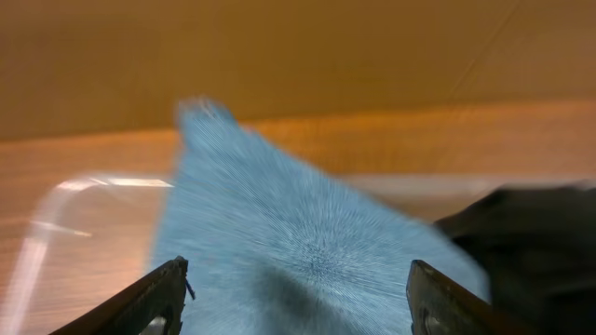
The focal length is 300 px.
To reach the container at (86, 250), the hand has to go left.
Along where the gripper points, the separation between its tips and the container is 6.0 in.
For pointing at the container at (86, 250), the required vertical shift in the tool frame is down.
